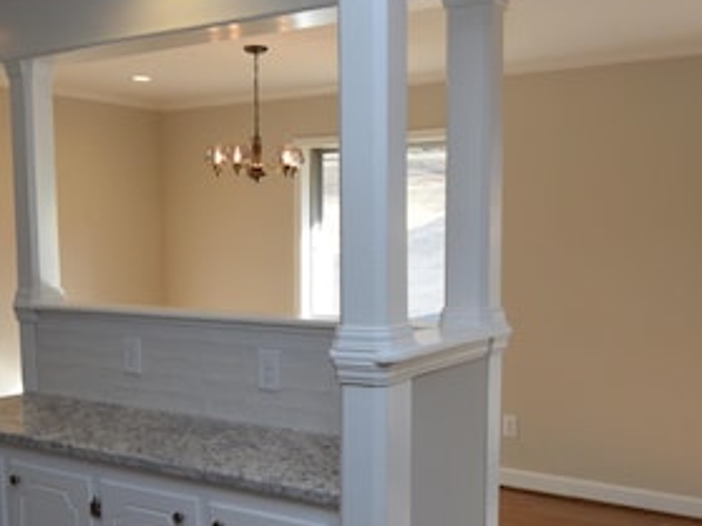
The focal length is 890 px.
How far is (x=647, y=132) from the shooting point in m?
4.83

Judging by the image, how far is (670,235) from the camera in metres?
4.78

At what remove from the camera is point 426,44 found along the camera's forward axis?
4.60 meters

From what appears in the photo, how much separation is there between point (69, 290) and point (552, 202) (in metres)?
3.30

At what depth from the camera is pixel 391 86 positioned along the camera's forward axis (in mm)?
1957

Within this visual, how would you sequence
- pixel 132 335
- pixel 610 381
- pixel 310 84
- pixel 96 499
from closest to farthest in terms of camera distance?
pixel 96 499 → pixel 132 335 → pixel 610 381 → pixel 310 84

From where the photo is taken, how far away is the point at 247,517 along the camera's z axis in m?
2.18

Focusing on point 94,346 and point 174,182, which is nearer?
point 94,346

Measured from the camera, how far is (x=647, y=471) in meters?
4.85

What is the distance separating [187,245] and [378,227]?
16.5 ft

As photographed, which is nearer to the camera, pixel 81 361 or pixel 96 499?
pixel 96 499

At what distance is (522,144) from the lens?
524 centimetres

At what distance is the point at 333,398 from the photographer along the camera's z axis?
8.43 ft

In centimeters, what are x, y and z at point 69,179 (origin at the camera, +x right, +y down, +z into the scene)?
(-193, -56, 616)

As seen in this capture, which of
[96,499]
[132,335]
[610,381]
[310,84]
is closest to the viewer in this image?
[96,499]

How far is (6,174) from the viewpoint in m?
5.57

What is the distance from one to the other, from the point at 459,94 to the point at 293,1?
656 mm

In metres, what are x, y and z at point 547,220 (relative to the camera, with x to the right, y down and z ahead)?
(1.12, -0.24, 5.18)

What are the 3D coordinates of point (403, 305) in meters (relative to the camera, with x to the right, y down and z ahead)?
(0.12, 0.10, 2.00)

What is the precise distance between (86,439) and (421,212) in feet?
11.8

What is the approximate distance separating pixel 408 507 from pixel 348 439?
23cm

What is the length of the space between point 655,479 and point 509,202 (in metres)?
1.76
